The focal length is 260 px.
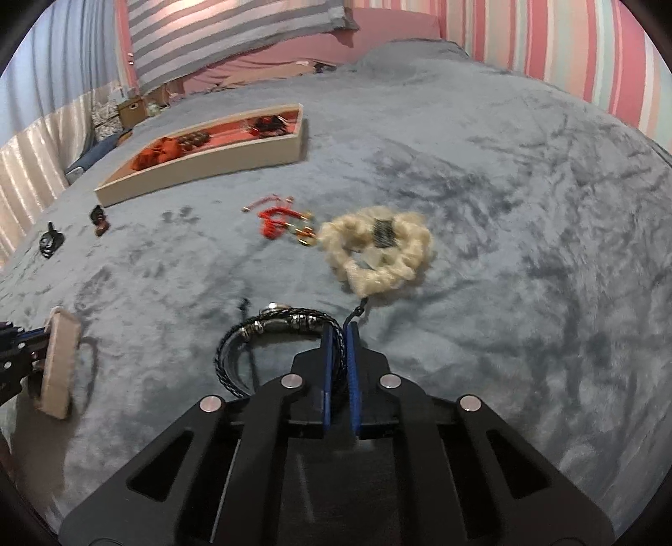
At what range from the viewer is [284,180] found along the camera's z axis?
0.845ft

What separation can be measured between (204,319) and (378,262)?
4.71 inches

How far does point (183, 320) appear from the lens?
0.148 m

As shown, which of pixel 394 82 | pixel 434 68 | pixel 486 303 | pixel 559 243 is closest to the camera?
pixel 486 303

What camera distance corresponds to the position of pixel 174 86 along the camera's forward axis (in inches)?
55.06

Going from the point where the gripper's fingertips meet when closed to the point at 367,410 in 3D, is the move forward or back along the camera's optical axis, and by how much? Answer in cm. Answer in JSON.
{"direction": "back", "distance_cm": 6.0}

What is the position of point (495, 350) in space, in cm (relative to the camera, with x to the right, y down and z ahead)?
(8.5, 4.5, 11.5)

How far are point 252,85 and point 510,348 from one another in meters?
1.637

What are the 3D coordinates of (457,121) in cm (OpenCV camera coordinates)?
(19.6, -23.5, 33.8)

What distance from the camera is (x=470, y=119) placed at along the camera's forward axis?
0.330 m

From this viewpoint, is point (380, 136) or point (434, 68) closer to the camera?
point (380, 136)

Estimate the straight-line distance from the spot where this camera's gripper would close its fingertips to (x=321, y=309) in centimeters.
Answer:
2.8

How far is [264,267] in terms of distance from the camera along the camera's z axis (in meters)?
0.178

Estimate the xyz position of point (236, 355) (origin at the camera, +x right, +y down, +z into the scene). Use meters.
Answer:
(-0.056, 0.050, 0.133)

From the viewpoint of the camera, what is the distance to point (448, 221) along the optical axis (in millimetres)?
201

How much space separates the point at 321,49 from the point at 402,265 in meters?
1.979

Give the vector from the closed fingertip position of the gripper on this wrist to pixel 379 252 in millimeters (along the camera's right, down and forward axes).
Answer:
(28, -47, 44)

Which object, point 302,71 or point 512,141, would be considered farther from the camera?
point 302,71

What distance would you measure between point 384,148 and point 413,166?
0.181 ft

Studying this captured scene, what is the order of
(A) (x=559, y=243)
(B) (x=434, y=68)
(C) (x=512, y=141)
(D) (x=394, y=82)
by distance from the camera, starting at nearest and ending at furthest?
(A) (x=559, y=243) → (C) (x=512, y=141) → (B) (x=434, y=68) → (D) (x=394, y=82)

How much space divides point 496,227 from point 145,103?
2.665 m

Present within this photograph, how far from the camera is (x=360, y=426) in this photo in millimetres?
65

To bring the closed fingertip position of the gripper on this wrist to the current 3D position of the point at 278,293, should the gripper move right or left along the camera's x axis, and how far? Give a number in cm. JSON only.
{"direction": "left", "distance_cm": 3.8}

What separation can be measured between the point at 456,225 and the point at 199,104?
1.266m

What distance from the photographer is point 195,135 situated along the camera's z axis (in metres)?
0.430

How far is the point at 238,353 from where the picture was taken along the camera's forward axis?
0.134 metres

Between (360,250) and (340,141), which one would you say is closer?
(360,250)
